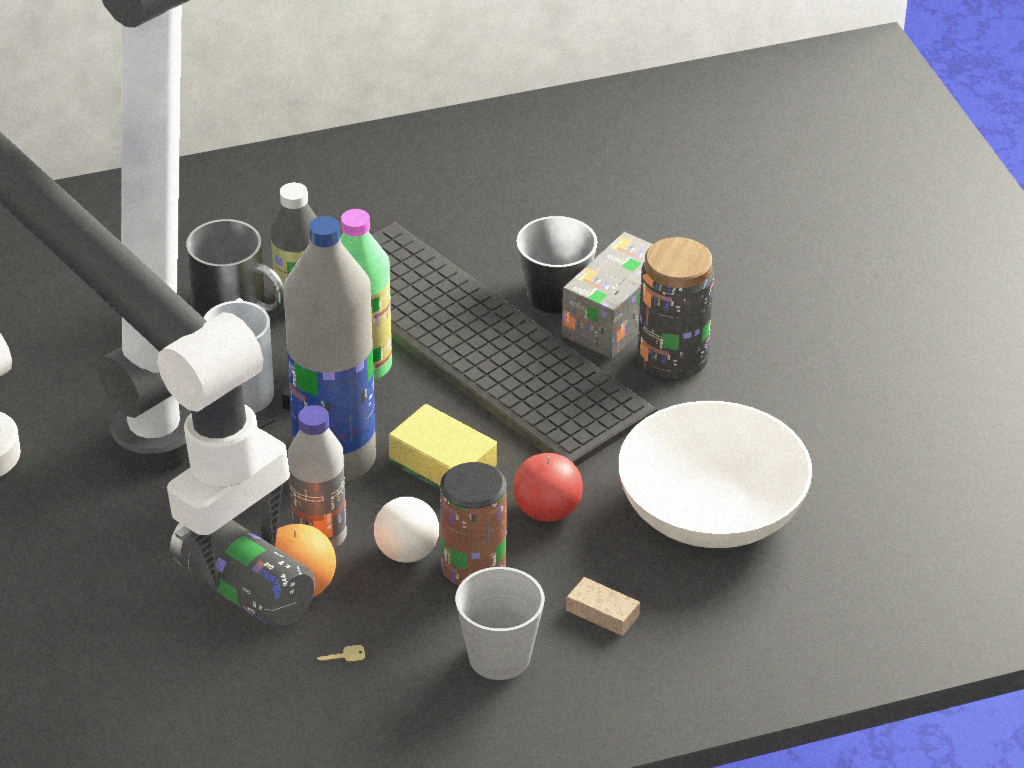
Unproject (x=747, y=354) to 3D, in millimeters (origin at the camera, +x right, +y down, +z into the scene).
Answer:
(261, -33, 3189)

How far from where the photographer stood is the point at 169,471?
304.1 centimetres

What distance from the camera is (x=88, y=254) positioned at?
103.10 inches

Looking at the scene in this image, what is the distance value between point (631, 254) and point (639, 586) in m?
0.452

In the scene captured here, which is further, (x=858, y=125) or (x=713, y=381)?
(x=858, y=125)

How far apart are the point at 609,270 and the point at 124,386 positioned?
0.566m

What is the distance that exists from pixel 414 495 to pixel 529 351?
9.62 inches

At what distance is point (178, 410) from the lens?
3039 millimetres

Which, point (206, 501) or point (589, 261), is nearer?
point (206, 501)

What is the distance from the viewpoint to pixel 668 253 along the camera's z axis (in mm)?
3090

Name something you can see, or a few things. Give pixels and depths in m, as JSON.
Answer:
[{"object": "cup", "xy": [499, 620], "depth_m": 2.854}, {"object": "keyboard", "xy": [503, 355], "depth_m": 3.159}]

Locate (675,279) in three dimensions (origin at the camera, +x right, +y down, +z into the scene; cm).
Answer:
(17.4, -11.1, 306.0)

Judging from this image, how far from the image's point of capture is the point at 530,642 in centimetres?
279.9

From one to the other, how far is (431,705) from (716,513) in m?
0.394

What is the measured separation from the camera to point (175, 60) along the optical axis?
2676mm

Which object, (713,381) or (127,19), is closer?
(127,19)

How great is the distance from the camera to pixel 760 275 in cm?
329.2

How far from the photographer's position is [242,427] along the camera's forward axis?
2.617 metres
